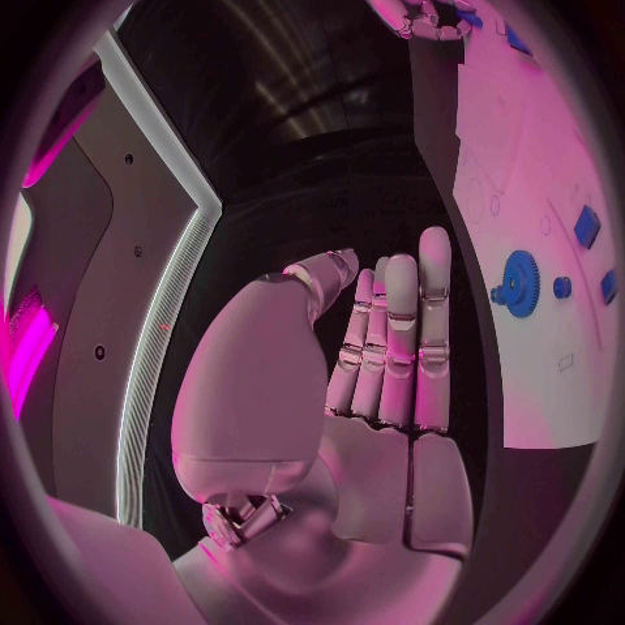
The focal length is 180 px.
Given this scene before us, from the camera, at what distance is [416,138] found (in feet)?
1.51

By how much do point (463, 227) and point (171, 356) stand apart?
192.3 cm

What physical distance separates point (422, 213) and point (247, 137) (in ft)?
4.65

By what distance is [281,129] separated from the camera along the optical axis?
3.542 ft

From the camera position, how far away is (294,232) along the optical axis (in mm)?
1032

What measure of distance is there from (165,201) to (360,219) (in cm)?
185.1

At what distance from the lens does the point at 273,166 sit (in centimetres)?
129.6

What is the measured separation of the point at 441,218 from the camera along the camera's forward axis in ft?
2.18

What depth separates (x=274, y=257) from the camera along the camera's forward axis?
1039mm

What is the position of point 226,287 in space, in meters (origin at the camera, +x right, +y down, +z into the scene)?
(-0.608, -0.140, 1.163)

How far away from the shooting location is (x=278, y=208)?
3.864 ft

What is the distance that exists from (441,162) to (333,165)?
93.2 cm

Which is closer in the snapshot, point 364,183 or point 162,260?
point 364,183

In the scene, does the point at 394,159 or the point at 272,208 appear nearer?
the point at 394,159

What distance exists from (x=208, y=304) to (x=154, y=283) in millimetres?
692

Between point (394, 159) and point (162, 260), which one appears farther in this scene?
point (162, 260)

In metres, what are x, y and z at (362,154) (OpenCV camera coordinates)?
(0.336, -0.863, 1.000)

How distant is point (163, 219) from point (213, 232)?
542 millimetres

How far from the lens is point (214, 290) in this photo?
122.5 cm

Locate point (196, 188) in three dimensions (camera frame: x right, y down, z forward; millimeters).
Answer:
(-1250, -1067, 1491)

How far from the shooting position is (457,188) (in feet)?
0.84
